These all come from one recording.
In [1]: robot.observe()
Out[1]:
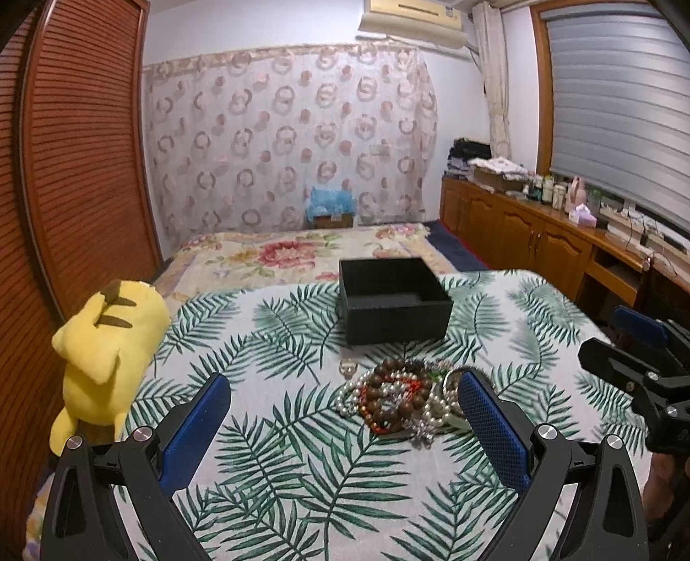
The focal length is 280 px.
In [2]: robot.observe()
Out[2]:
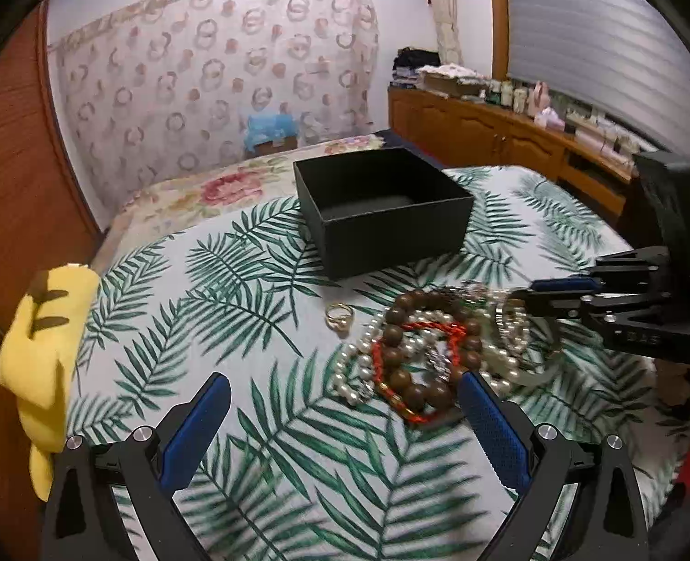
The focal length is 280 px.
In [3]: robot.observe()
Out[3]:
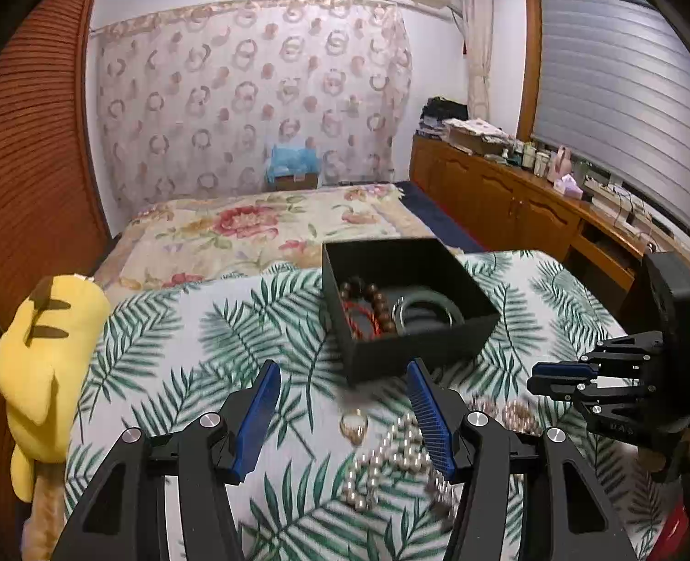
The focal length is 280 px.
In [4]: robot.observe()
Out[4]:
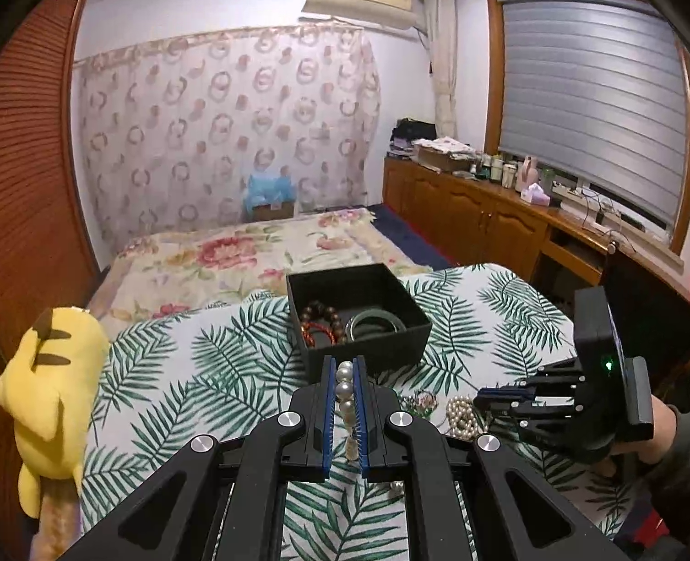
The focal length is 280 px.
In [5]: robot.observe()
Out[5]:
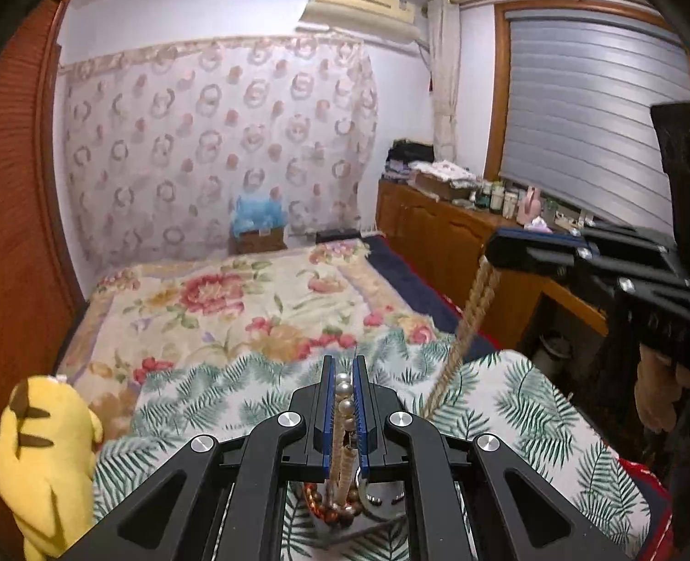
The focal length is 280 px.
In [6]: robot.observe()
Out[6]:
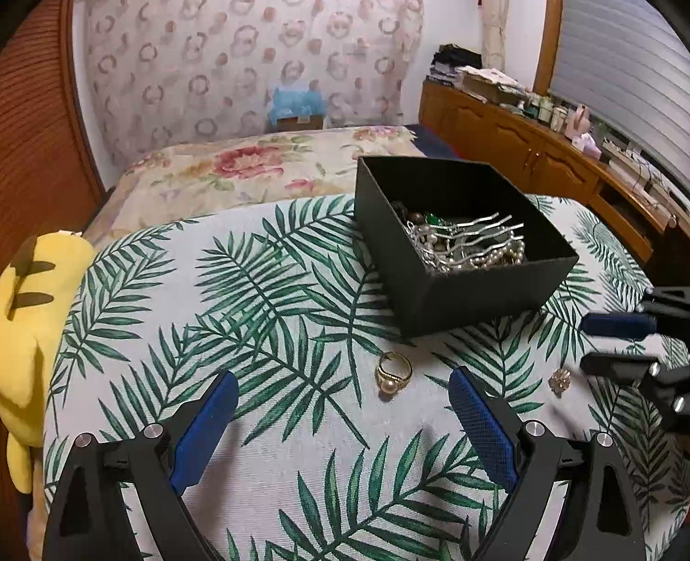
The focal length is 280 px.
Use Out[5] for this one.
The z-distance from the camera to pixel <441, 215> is 166.4 cm.
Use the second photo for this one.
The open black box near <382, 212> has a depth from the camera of 18.8 cm.
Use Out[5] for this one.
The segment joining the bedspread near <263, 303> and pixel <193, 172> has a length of 122.7 cm.
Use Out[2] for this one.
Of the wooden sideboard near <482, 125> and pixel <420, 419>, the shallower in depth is pixel <420, 419>.
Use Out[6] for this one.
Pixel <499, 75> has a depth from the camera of 123.6 cm.
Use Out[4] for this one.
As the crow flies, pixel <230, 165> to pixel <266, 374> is 194.6 cm.
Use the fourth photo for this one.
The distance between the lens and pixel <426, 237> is 197.0 cm.
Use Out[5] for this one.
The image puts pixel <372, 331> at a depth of 88.7 cm.
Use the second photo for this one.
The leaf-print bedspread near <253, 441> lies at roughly 13.5 cm from the camera.
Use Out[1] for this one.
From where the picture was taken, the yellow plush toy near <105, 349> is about 38.7 cm away.
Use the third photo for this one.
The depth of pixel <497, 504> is 4.0 cm.
